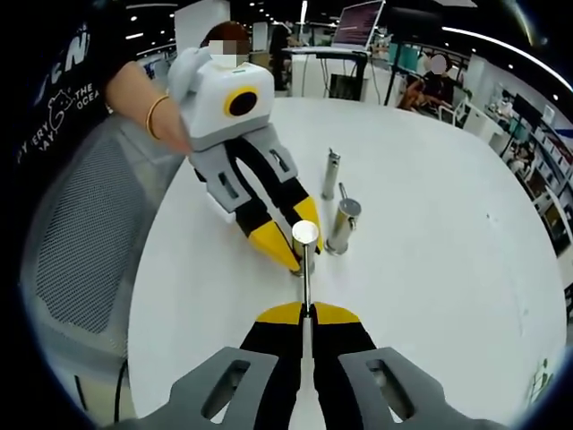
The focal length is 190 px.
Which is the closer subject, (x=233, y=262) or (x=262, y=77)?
(x=262, y=77)

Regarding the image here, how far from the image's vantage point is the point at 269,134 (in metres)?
0.166

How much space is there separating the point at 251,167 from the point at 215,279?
11.8cm

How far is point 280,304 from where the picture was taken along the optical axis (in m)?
0.163

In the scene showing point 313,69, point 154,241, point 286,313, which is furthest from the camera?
point 313,69

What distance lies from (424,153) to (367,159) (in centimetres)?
17.6

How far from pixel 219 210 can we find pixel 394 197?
230 mm

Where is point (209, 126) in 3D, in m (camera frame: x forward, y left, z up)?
(0.115, 0.065, 0.067)

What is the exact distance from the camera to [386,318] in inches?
6.01

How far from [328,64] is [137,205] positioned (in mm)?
2096

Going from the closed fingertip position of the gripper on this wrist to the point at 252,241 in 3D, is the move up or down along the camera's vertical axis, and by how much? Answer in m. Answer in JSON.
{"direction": "up", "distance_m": 0.045}

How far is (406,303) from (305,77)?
211.1 cm

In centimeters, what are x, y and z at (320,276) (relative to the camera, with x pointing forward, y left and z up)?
(18.1, -2.2, -5.7)

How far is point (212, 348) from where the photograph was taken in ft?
0.428

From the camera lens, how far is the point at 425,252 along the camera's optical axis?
0.196 meters

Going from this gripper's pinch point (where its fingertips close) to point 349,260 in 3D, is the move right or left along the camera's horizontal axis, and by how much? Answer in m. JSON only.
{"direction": "right", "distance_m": 0.050}

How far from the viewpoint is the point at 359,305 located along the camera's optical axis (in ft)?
0.531

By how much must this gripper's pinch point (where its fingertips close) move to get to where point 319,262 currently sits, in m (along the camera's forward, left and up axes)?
(0.064, -0.017, 0.017)

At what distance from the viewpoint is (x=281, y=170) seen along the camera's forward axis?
0.531 ft

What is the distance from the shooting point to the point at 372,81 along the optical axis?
151.7 cm

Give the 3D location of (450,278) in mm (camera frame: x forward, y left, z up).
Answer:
(173, -191, -75)

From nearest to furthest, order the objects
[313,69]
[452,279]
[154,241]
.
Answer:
[452,279] → [154,241] → [313,69]

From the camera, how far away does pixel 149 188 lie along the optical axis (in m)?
0.248

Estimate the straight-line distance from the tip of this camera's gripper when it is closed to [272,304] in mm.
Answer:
49

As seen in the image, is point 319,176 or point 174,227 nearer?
point 174,227

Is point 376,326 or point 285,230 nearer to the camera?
point 376,326

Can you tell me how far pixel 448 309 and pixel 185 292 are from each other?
11.48 inches
